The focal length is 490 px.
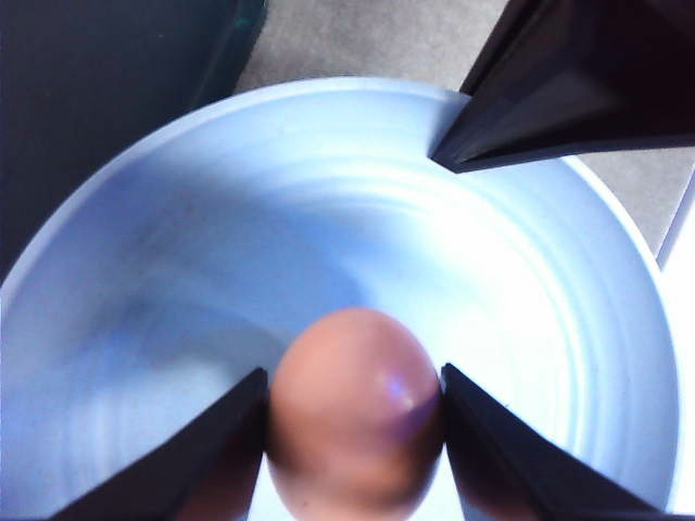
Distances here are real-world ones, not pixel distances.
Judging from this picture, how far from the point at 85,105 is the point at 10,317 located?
0.119 meters

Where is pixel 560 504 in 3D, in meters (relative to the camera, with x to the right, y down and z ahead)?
(0.028, 0.034, 0.069)

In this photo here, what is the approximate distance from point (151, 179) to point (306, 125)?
0.146 ft

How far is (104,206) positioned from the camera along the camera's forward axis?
127 mm

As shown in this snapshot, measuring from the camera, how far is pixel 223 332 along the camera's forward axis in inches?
7.07

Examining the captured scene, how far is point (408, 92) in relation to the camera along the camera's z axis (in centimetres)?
12.9

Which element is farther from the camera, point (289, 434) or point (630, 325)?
point (630, 325)

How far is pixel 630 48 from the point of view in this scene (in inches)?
3.03

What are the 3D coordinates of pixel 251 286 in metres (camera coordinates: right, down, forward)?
(-0.040, 0.010, 0.181)

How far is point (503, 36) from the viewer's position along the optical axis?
0.109 metres

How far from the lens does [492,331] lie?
0.613ft

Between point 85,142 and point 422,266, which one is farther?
point 85,142

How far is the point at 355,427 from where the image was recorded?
0.097 meters

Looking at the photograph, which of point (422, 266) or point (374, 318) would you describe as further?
point (422, 266)

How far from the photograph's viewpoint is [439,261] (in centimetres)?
18.1

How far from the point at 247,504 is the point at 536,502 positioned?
6.0 cm

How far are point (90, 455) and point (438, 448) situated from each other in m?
0.113

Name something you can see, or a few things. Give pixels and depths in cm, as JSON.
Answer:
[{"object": "egg", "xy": [353, 407], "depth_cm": 9.8}, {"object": "plate", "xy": [218, 217], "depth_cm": 16.2}]
